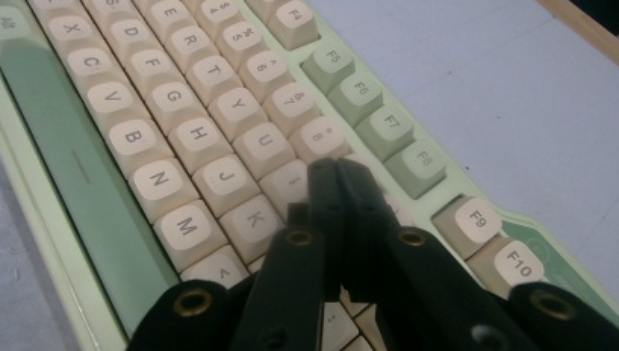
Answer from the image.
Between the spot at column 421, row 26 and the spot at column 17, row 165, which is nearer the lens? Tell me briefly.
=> The spot at column 17, row 165, I think.
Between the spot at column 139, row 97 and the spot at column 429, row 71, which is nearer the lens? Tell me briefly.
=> The spot at column 139, row 97, I think.
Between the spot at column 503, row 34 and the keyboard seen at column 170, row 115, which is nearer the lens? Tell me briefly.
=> The keyboard seen at column 170, row 115, I think.
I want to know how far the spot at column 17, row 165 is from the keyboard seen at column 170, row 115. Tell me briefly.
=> I'd say 5.1 centimeters.
